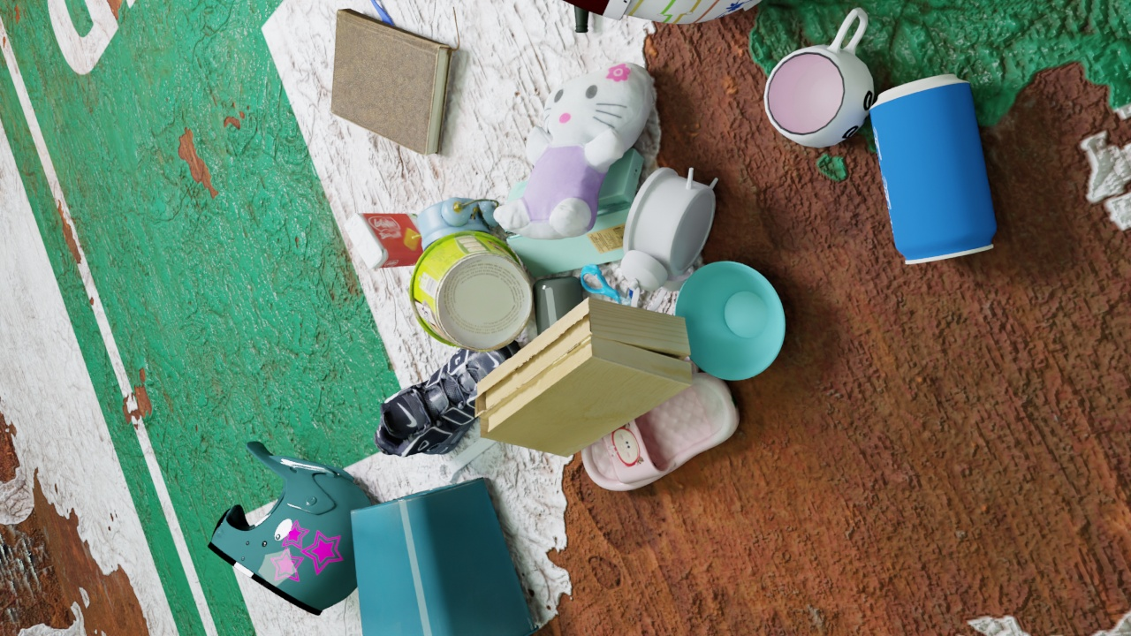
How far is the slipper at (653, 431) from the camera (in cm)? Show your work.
Opposite edges: (596, 484), (730, 391)
Real span across the view ≈ 18.5 cm
Apparent span = √((730 - 596)² + (484 - 391)²) = 163 px
Focal length ≈ 810 px
Distance = focal length × real span / apparent span = 810 × 18.5 / 163 = 91.9 cm
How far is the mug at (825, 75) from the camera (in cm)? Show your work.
Opposite edges: (850, 11), (850, 136)
Real span across the view ≈ 11.2 cm
Apparent span = 136 - 11 = 125 px
Distance = focal length × real span / apparent span = 810 × 11.2 / 125 = 72.6 cm
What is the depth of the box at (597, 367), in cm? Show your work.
Opposite edges: (482, 436), (681, 317)
Real span across the view ≈ 25.4 cm
Apparent span = √((681 - 482)² + (436 - 317)²) = 232 px
Distance = focal length × real span / apparent span = 810 × 25.4 / 232 = 88.7 cm
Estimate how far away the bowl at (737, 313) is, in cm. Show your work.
Opposite edges: (730, 261), (730, 381)
Real span across the view ≈ 12.4 cm
Apparent span = 381 - 261 = 120 px
Distance = focal length × real span / apparent span = 810 × 12.4 / 120 = 83.7 cm
